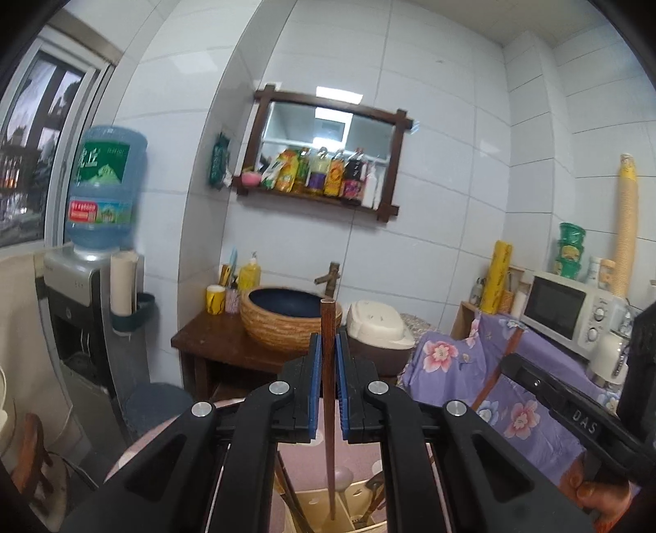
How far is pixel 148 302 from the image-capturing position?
665mm

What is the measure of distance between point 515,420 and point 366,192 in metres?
1.10

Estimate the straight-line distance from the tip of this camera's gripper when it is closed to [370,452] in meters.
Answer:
0.47

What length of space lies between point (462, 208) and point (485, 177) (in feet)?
0.85

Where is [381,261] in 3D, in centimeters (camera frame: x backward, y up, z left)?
(-118.0, 6.5, -24.8)

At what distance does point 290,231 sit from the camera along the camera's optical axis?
1.13 metres

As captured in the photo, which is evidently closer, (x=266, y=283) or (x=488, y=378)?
(x=488, y=378)

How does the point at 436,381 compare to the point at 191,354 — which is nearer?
the point at 436,381

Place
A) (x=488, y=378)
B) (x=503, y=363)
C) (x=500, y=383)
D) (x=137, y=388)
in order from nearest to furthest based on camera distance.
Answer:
(x=503, y=363) < (x=137, y=388) < (x=500, y=383) < (x=488, y=378)

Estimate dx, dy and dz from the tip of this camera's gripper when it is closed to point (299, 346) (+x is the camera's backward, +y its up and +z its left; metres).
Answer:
(-0.664, -0.197, 0.094)

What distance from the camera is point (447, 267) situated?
120.7cm

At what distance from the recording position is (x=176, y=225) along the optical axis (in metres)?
0.70

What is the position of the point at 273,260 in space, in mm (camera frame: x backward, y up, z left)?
(-1144, 70, 256)

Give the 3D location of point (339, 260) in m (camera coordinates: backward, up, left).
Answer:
(-1.165, 0.071, -0.050)

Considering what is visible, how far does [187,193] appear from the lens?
68.7 cm

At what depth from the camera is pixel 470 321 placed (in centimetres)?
115.0

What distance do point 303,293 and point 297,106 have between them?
897 mm

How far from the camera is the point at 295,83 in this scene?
979 mm

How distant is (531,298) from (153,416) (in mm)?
1544

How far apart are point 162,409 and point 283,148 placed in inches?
47.43

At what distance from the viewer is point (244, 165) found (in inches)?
40.55

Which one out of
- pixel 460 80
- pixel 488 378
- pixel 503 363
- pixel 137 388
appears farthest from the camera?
pixel 460 80

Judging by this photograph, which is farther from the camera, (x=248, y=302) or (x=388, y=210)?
(x=388, y=210)

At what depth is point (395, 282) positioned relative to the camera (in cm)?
120.4

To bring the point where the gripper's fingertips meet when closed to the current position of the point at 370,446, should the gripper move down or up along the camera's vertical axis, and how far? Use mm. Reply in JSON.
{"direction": "down", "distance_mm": 344}

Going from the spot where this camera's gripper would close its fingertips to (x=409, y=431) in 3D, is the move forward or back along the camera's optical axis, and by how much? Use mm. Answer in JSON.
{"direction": "back", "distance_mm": 73}

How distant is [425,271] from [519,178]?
0.81 meters
